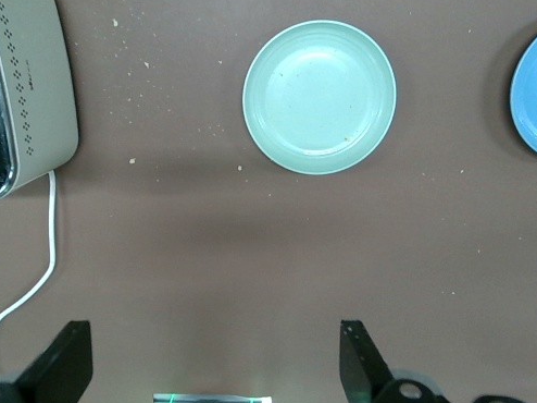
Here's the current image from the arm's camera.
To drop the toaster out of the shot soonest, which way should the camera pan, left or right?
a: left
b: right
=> b: right
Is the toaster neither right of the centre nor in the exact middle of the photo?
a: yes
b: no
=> a: yes
